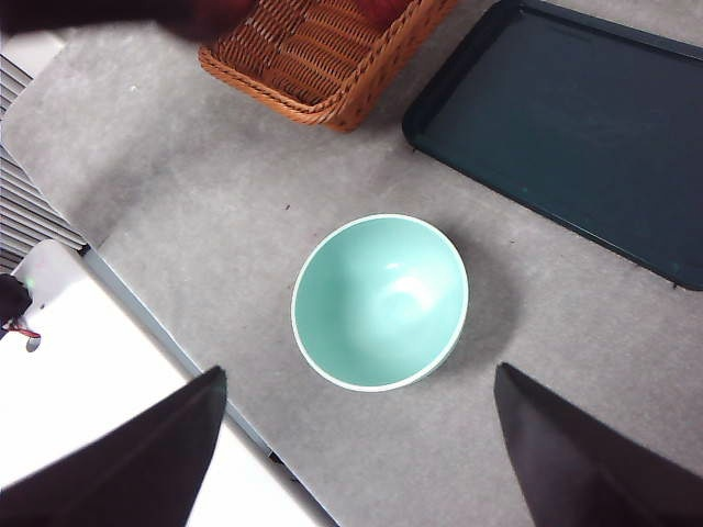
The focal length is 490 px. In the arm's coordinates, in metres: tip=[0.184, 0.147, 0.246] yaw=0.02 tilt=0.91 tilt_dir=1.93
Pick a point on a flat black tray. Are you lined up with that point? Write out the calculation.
Flat black tray: at (571, 122)
Spot straight below the gripper: (495, 462)
Offset right in the image ≈ 0.083 m
Offset up in the image ≈ 0.233 m
Image right, in the arm's axes = (cos(yaw), sin(yaw)) = (cos(0.02), sin(0.02)) = (1.000, 0.020)
Image up, in the arm's axes = (-sin(yaw), cos(yaw)) = (-0.020, 1.000)
Move = offset right × image right + offset up × image up = 0.083 × (1.000, 0.020) + 0.233 × (-0.020, 1.000) = (0.078, 0.235) m
Goal = tip + move = (0.184, 0.147) + (0.078, 0.235) = (0.262, 0.382) m
Distance to move = √(0.078² + 0.235²) = 0.248 m
Lined up (within 0.02 m)? 0.248 ≥ 0.02, so no
